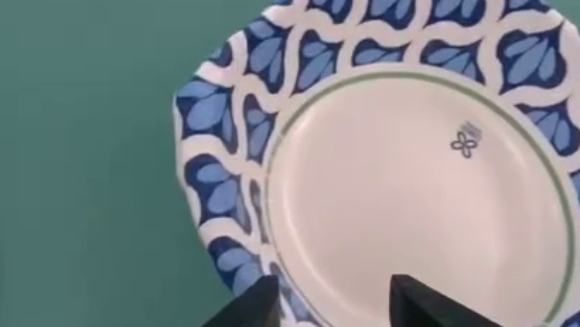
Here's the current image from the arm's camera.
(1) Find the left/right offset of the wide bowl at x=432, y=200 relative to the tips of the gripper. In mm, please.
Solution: 46 right
